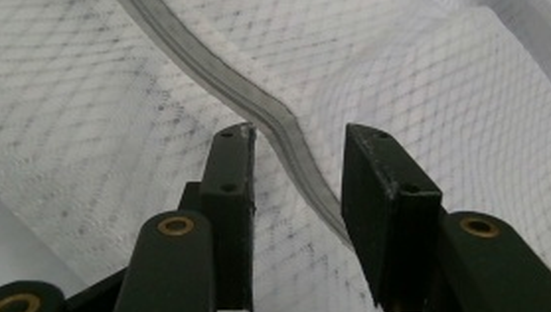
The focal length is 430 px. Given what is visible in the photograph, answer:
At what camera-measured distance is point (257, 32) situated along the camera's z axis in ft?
0.525

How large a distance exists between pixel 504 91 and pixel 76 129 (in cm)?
17.8

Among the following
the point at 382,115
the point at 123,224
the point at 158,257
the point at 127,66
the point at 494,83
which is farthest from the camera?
the point at 494,83

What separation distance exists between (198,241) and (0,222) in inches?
3.20

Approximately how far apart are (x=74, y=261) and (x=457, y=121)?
0.494ft

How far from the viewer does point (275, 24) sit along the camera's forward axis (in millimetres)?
164

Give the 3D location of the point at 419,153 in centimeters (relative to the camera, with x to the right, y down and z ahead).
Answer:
(5.5, -0.1, 16.7)

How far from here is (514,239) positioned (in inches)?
2.78

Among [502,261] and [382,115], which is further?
[382,115]

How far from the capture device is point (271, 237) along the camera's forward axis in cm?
12.7

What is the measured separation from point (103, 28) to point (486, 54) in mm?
161

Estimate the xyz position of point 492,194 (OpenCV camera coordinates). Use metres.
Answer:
(0.090, 0.016, 0.181)

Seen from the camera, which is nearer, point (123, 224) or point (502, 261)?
point (502, 261)

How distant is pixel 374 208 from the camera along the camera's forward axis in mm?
83

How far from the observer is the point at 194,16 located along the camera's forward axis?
14.8 cm

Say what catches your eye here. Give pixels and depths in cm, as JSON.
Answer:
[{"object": "grey zipper", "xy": [253, 99], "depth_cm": 13.8}]

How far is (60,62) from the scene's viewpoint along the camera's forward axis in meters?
0.124

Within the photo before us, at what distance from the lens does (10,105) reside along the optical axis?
0.110m
